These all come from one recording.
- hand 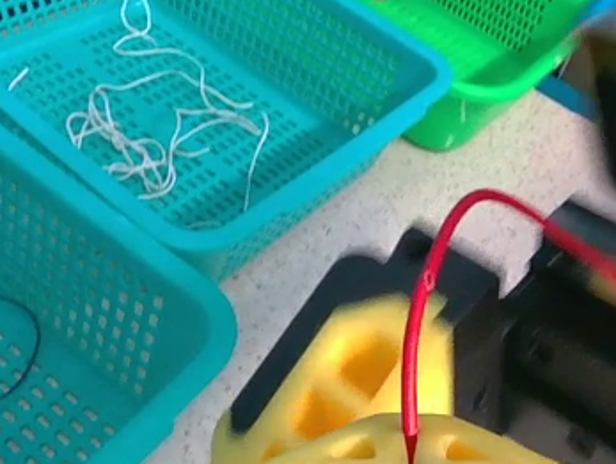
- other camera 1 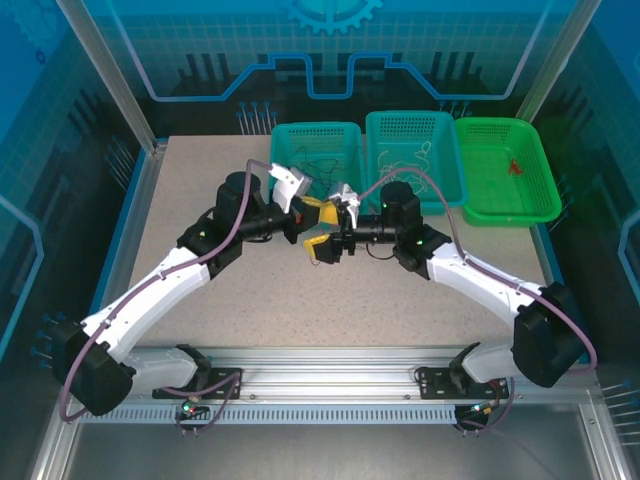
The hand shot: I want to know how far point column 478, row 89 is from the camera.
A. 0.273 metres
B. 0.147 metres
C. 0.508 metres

C

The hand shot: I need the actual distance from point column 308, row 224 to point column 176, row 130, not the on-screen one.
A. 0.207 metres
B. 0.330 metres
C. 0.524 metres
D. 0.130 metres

D

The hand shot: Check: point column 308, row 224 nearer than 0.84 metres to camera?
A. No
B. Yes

B

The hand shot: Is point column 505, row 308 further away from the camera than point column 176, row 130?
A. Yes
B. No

B

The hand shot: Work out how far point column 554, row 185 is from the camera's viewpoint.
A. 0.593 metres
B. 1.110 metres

A

